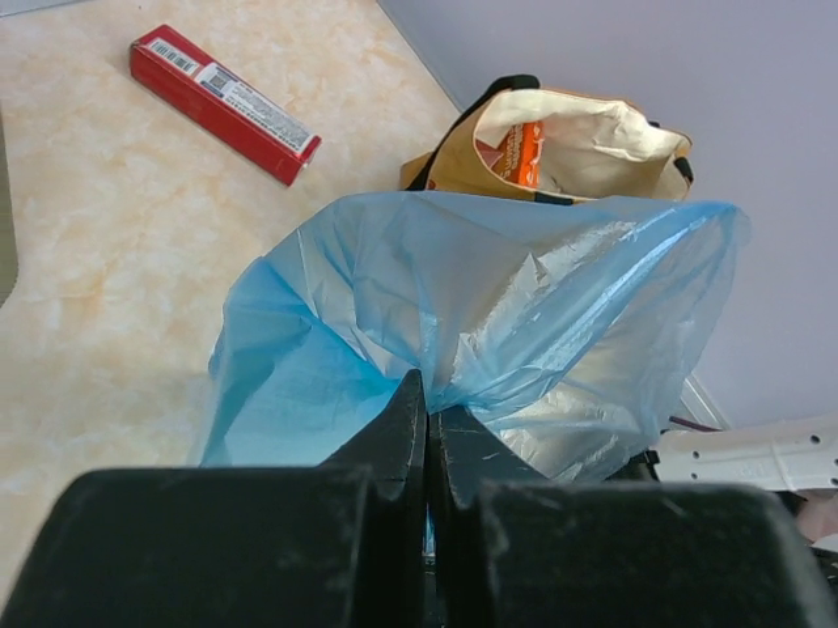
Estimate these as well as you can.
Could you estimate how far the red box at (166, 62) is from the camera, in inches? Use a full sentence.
The distance from the camera to the red box at (166, 62) is 19.0 in.
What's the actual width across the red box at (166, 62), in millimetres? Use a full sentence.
The breadth of the red box at (166, 62) is about 60 mm.
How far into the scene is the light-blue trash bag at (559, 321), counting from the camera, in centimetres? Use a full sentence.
Measured from the camera, the light-blue trash bag at (559, 321) is 12.8 cm away.
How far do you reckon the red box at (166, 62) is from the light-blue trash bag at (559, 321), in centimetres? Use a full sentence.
A string stretched from the red box at (166, 62) to the light-blue trash bag at (559, 321) would measure 51.5 cm.
